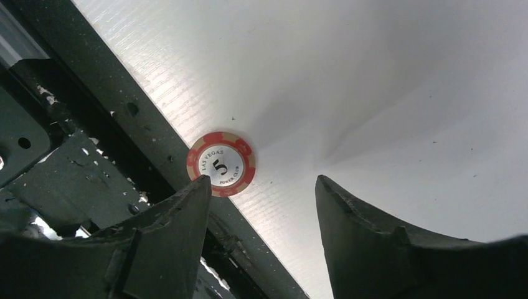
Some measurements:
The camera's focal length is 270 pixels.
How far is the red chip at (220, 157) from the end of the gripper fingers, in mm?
I'd put it at 28 mm.

